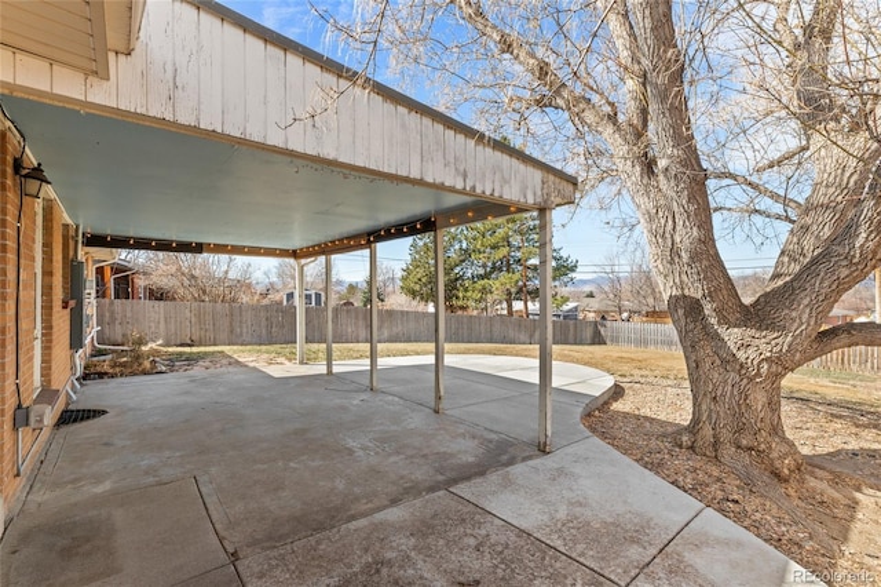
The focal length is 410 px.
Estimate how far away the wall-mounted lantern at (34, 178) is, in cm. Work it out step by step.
Edge pixels: (22, 157), (38, 198)
Actual size ≈ 31.5 cm
Size in pixels = sqrt((38 - 22)^2 + (198 - 157)^2) = 44 px
Distance from the camera = focal length * actual size / size in pixels = 410 * 31.5 / 44 = 293.5 cm
